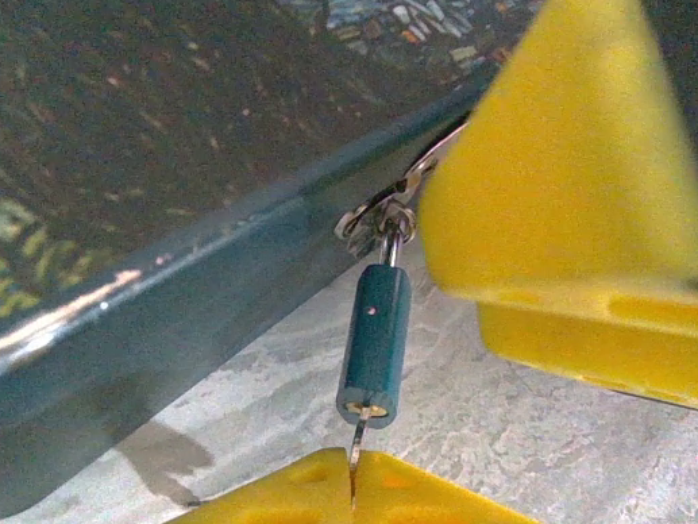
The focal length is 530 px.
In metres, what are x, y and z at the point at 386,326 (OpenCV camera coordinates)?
(0.007, 0.012, 0.095)

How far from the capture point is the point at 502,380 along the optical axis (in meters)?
0.158

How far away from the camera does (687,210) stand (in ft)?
0.137

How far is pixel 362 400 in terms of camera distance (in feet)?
0.297

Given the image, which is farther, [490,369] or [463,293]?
[490,369]

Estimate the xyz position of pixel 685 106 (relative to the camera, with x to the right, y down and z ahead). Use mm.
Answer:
(27, -13, 43)

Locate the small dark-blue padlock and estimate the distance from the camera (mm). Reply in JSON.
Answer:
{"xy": [373, 345], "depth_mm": 93}

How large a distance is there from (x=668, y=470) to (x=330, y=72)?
0.544ft

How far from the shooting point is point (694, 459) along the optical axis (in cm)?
17.5

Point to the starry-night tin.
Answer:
[110, 162]

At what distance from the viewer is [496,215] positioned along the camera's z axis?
0.199ft

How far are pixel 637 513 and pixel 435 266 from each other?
0.427ft

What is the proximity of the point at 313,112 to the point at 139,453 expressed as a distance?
0.076m

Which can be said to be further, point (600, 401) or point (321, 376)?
point (600, 401)

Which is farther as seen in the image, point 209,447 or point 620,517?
point 620,517

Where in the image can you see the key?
(357,440)

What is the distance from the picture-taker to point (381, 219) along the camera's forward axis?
0.345 ft

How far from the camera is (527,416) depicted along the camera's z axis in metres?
0.154

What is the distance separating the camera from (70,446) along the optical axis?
0.266ft
